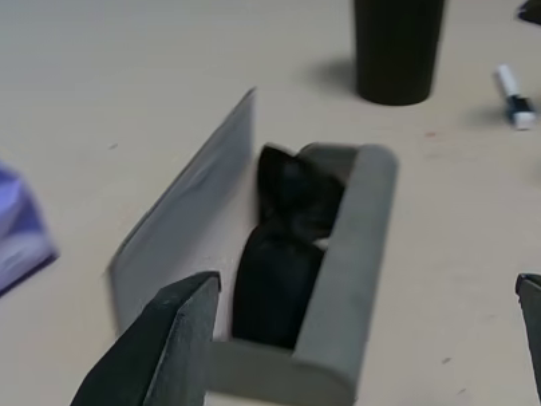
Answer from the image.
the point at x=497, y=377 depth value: 7.0 in
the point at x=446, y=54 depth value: 18.7 in
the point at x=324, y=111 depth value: 15.2 in
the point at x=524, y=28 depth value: 20.7 in
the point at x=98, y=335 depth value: 8.5 in
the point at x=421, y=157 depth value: 12.5 in
